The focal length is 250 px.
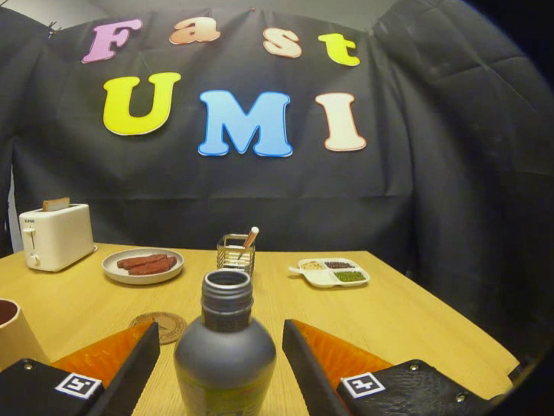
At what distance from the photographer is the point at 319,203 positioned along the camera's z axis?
2.700 ft

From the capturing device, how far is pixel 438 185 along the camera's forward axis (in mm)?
694

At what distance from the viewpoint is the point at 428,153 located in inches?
28.98

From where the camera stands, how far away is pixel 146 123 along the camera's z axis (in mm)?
770

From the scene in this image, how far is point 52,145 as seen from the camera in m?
0.712

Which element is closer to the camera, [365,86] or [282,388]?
[282,388]

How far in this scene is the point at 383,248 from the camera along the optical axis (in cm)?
81.8

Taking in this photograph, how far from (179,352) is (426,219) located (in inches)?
32.57

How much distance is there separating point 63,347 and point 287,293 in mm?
395

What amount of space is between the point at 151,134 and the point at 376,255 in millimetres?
923

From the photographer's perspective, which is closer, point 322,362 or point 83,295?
point 322,362

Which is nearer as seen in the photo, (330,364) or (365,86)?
(330,364)

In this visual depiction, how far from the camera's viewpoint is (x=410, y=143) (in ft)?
2.694

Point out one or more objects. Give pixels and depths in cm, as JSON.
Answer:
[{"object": "grey bottle", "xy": [225, 358], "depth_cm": 10.0}, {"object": "white toaster", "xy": [56, 236], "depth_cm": 42.7}, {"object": "wooden table", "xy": [403, 316], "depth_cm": 34.3}, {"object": "round brown coaster", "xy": [164, 326], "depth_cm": 29.0}, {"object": "stick", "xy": [252, 237], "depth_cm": 44.5}]

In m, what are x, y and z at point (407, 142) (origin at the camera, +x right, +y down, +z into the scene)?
(0.504, -0.287, 0.829)

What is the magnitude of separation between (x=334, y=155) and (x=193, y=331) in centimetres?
80.5

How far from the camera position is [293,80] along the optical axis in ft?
2.734

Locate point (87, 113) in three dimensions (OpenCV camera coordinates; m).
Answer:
(-0.728, -0.472, 0.730)
